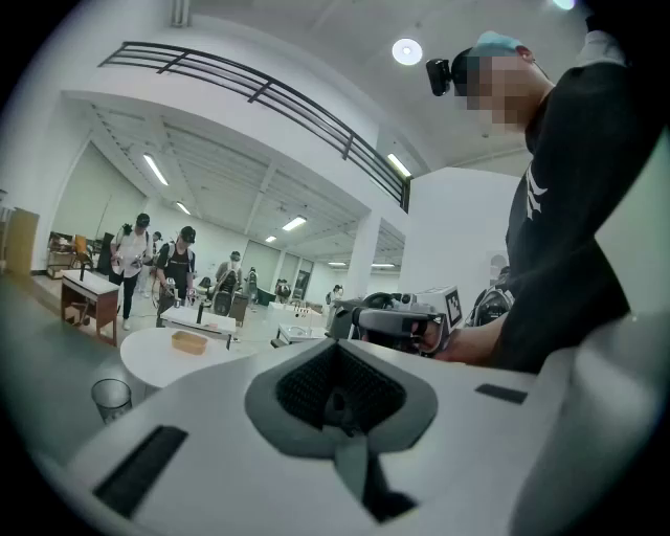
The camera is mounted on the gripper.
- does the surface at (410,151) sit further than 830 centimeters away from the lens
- No
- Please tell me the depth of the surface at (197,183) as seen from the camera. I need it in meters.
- Roughly 2.701 meters
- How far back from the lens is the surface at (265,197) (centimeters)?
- Roughly 300.4 centimeters
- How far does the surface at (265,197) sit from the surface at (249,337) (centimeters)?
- Roughly 293.4 centimeters
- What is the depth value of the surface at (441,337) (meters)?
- Roughly 0.196 meters
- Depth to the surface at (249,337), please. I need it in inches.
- Roughly 111.9 inches
